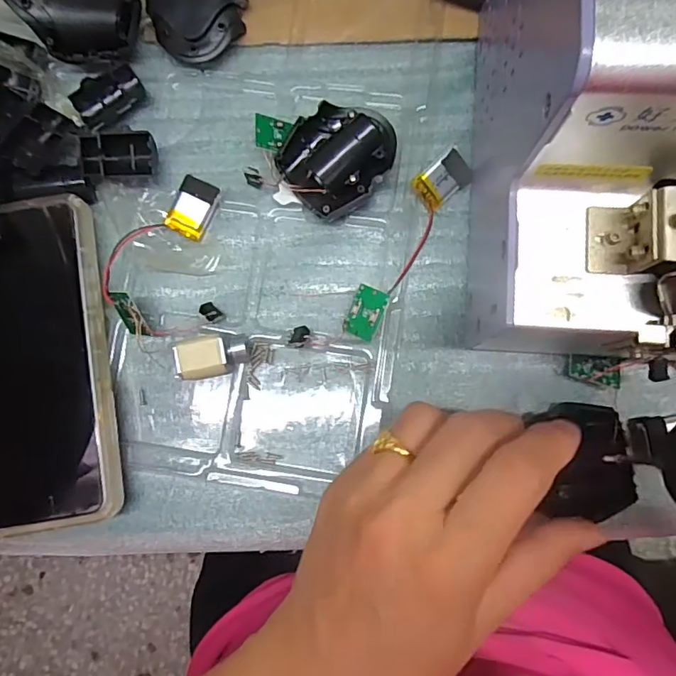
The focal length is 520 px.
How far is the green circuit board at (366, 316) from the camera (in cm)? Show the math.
Endpoints: (375, 288), (357, 338)
Physical span ≈ 2.7 cm
Span in the image = √((375 - 357)² + (338 - 288)²) = 53 px
Distance from the camera = focal length · physical span / span in the image = 520 · 2.7 / 53 = 26.5 cm
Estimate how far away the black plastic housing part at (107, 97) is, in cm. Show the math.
Endpoints: (79, 116), (139, 79)
Physical span ≈ 3.9 cm
Span in the image = √((139 - 79)² + (116 - 79)²) = 70 px
Distance from the camera = focal length · physical span / span in the image = 520 · 3.9 / 70 = 29.0 cm
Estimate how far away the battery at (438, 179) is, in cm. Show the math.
Endpoints: (419, 198), (465, 161)
Physical span ≈ 3.1 cm
Span in the image = √((465 - 419)² + (198 - 161)²) = 59 px
Distance from the camera = focal length · physical span / span in the image = 520 · 3.1 / 59 = 27.3 cm
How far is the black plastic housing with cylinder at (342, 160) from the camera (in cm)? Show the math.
Endpoints: (374, 112), (302, 205)
Physical span ≈ 6.1 cm
Span in the image = √((374 - 302)² + (205 - 112)²) = 118 px
Distance from the camera = focal length · physical span / span in the image = 520 · 6.1 / 118 = 26.9 cm
